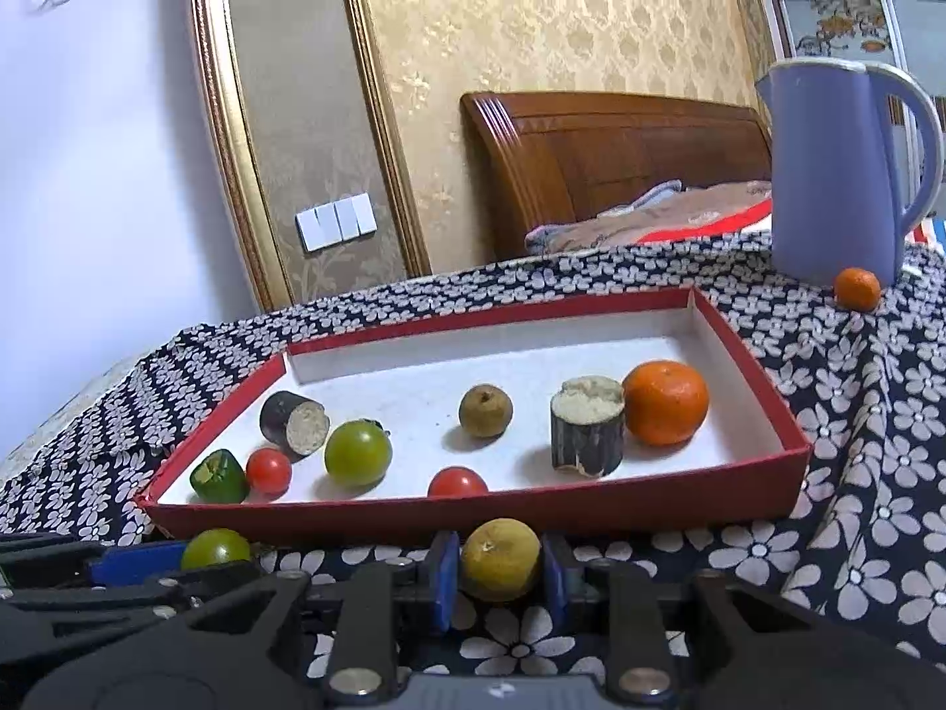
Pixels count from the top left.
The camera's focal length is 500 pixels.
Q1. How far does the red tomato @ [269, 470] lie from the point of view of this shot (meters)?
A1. It's about 0.244 m away.

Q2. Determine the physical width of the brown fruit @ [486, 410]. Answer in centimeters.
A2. 2.8 cm

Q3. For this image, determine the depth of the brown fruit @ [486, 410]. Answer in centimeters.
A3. Its depth is about 24.9 cm.

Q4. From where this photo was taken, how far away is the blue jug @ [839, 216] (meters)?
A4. 0.361 m, roughly.

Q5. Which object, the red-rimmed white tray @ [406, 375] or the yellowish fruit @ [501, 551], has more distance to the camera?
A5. Farther: the red-rimmed white tray

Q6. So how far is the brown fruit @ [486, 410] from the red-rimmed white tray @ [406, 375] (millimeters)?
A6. 126 mm or so.

